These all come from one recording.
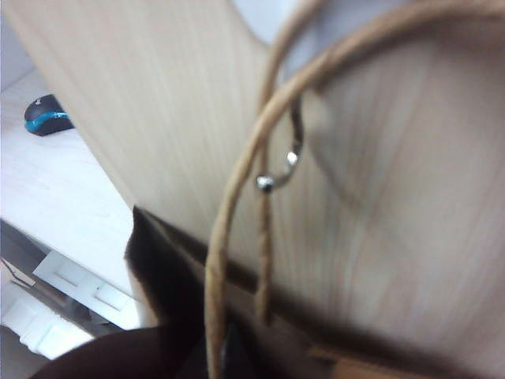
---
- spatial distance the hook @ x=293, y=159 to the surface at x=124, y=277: 29.9 cm
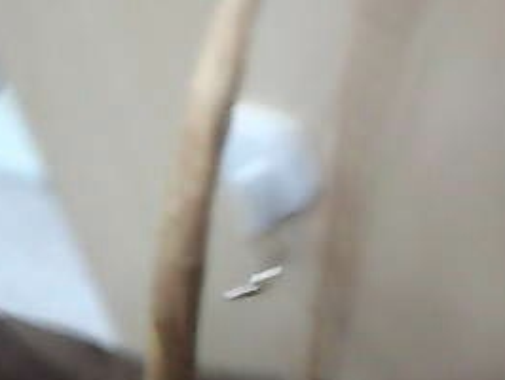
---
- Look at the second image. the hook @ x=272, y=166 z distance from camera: 19.7 cm
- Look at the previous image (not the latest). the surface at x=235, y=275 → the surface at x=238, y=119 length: 8.1 cm
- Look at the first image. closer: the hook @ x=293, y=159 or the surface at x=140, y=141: the hook @ x=293, y=159
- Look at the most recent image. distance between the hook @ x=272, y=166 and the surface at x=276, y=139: 0.6 cm
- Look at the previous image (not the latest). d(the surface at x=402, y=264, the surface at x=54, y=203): 40.8 cm
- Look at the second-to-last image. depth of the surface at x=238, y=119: 7.8 cm
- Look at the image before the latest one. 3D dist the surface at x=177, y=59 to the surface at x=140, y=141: 3.9 cm
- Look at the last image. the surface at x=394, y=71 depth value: 16.9 cm
